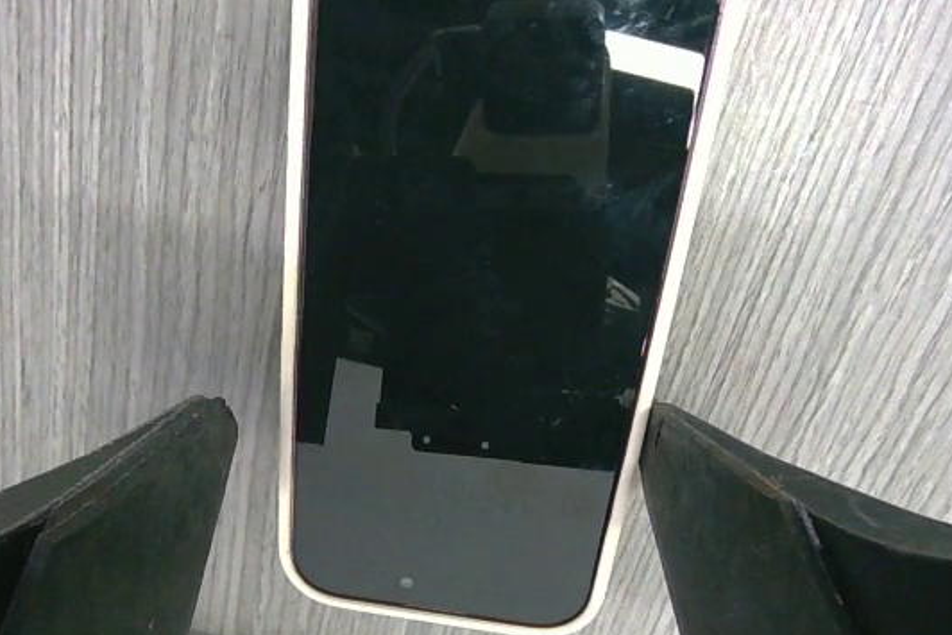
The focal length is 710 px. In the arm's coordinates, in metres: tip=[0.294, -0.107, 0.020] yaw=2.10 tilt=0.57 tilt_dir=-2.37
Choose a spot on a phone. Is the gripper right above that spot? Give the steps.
Phone: pixel (509, 63)
Where the gripper would land: (433, 417)
Offset right in the picture ≈ 0.014 m
Offset up in the picture ≈ 0.070 m
Picture right, in the arm's axes = (cos(yaw), sin(yaw)) = (cos(2.10), sin(2.10)) = (-0.505, 0.863)
Picture up, in the arm's axes = (-sin(yaw), cos(yaw)) = (-0.863, -0.505)
Move = offset right × picture right + offset up × picture up = 0.014 × (-0.505, 0.863) + 0.070 × (-0.863, -0.505) = (-0.067, -0.023) m
New position = tip + move = (0.294, -0.107) + (-0.067, -0.023) = (0.227, -0.130) m
Distance to move = √((-0.067)² + (-0.023)²) = 0.071 m
Lined up (within 0.02 m)? 0.071 ≥ 0.02, so no
